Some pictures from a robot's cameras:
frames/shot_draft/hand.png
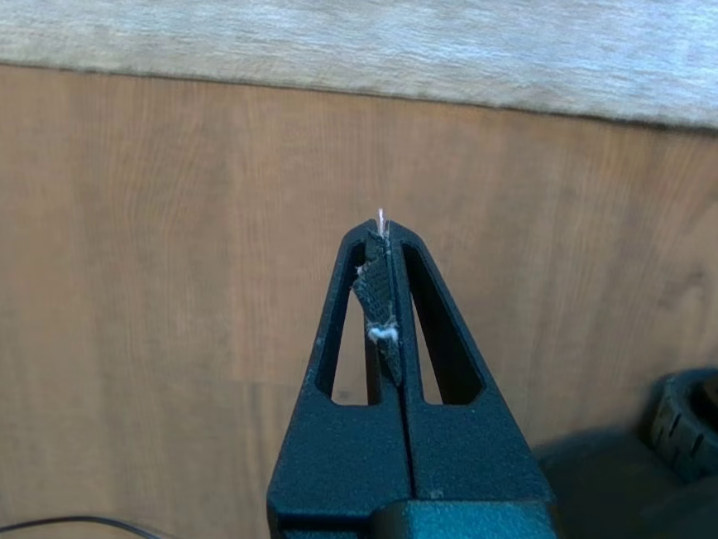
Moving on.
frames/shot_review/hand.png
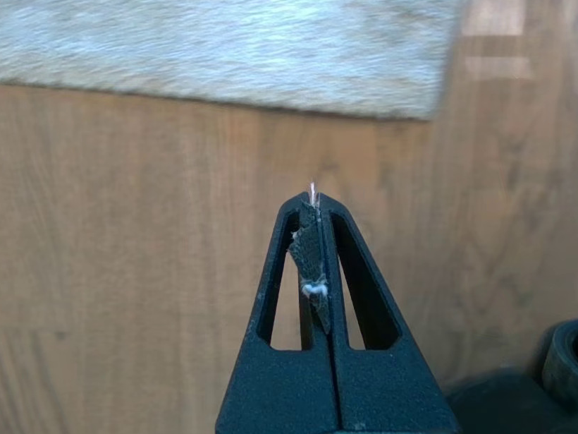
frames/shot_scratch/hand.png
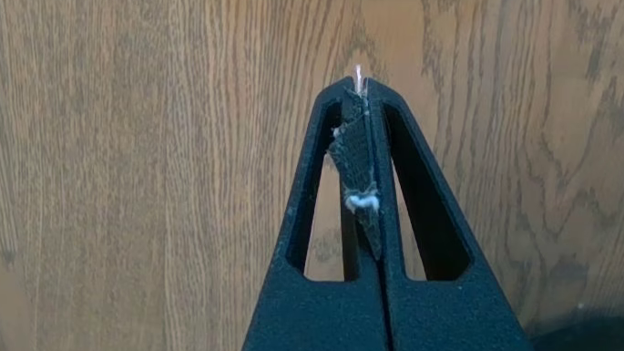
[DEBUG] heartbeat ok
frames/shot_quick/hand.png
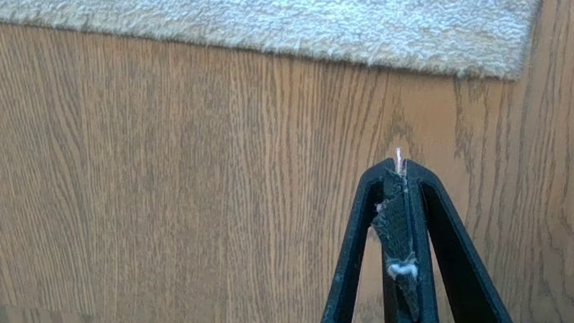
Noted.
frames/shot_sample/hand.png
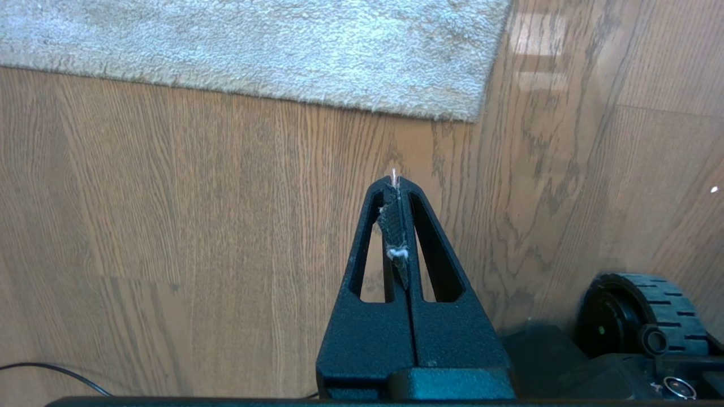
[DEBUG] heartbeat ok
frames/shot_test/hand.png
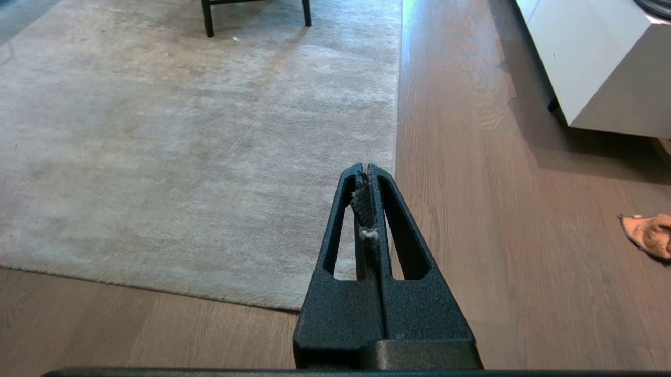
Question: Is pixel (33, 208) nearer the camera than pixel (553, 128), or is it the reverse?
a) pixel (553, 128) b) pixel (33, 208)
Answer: b) pixel (33, 208)

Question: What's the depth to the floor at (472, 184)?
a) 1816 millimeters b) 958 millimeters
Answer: b) 958 millimeters

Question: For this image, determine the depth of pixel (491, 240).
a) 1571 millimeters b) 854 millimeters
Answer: b) 854 millimeters

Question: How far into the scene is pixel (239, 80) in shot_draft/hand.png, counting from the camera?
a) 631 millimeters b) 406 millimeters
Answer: b) 406 millimeters

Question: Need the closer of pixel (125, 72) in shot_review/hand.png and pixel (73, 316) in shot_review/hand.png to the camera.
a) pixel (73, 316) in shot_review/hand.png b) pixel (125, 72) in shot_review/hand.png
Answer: b) pixel (125, 72) in shot_review/hand.png

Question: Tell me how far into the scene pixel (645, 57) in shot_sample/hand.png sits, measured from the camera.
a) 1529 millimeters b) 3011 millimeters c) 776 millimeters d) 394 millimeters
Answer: d) 394 millimeters

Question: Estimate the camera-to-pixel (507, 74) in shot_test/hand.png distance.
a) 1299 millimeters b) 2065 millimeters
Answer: a) 1299 millimeters

